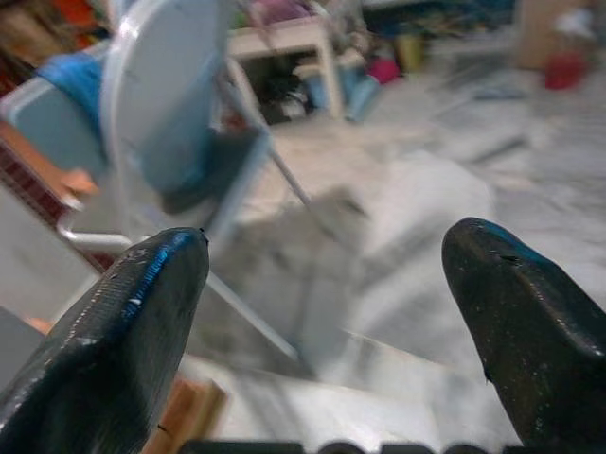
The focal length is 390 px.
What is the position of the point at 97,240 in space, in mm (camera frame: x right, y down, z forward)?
(-407, 28, 755)

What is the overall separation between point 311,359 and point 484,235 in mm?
852

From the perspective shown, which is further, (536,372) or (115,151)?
(115,151)

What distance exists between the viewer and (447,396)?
76.1 cm

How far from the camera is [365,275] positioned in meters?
1.00

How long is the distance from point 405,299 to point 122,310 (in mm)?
919

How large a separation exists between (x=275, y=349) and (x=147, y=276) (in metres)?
0.91

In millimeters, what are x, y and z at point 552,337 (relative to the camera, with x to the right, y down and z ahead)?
(40, 18, 63)

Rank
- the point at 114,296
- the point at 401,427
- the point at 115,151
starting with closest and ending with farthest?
the point at 114,296 < the point at 115,151 < the point at 401,427

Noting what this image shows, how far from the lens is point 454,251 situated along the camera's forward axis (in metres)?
0.10

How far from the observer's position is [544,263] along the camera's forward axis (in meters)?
0.07

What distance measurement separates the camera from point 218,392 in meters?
0.87

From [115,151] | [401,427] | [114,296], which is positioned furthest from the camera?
[401,427]

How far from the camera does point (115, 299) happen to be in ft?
0.20

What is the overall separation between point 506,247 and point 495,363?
0.02 m

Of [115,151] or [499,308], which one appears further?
[115,151]

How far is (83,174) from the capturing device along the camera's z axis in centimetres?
92.7

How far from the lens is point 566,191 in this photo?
1.02 meters

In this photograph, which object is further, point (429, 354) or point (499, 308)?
point (429, 354)

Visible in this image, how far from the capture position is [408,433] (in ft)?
2.41

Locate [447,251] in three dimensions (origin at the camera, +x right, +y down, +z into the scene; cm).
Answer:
(3.8, 0.7, 10.3)

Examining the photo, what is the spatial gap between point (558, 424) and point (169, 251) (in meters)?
0.07

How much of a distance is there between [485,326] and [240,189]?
742 mm
